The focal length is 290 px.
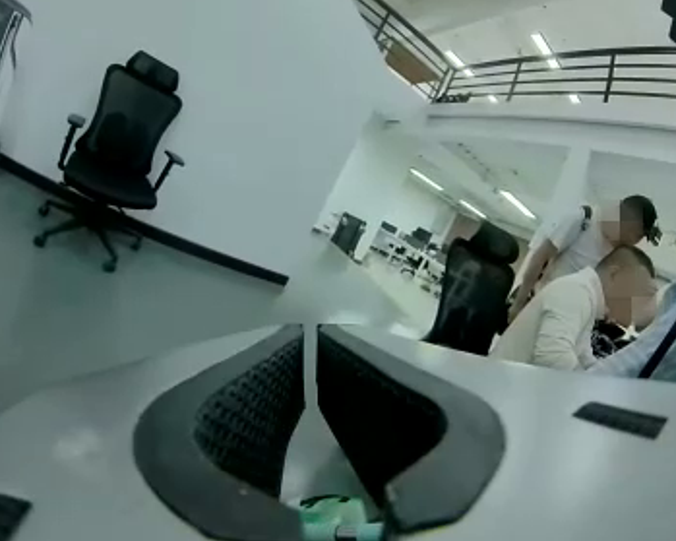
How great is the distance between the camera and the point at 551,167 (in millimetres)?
3687

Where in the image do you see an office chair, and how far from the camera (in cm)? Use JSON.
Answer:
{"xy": [121, 156], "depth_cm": 133.0}

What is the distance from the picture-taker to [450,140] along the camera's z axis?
3911 mm

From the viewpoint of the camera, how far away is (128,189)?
48.06 inches

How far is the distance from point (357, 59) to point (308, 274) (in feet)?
7.087

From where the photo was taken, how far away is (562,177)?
2292mm

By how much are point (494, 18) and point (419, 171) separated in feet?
10.946

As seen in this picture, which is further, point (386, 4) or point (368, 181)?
point (368, 181)

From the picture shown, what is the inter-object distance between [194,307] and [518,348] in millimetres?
1481

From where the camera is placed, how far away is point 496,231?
4.265 ft

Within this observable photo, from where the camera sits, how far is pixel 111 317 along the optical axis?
108.2 cm

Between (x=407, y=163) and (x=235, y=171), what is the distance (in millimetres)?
4550

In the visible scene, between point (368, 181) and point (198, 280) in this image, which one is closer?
point (198, 280)

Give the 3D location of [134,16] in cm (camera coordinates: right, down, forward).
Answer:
(-121.4, -144.5, 104.3)

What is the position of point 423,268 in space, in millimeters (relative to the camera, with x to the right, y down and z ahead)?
(2034, -3, 7097)

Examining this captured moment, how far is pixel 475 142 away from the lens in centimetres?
360.5

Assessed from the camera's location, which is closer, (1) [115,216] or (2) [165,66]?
(2) [165,66]

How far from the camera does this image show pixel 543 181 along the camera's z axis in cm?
430.6
